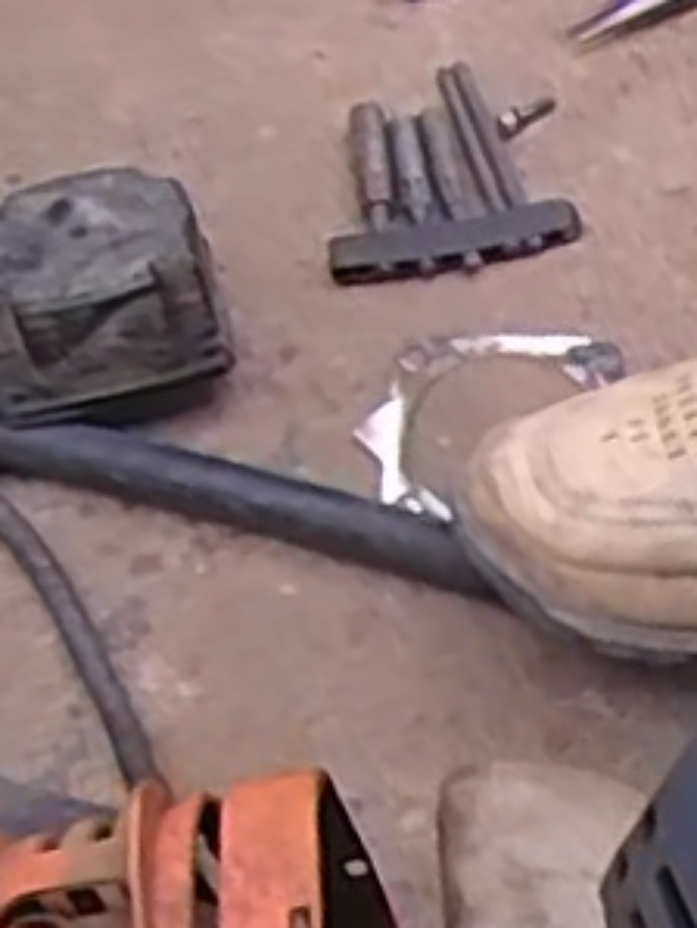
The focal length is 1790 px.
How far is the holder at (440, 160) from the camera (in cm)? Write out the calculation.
Opposite edges: (332, 237), (580, 237)
Actual span ≈ 9.3 cm
Apparent span = 580 - 332 = 248 px
Depth = focal length * actual span / apparent span = 1790 * 9.3 / 248 = 67.1 cm
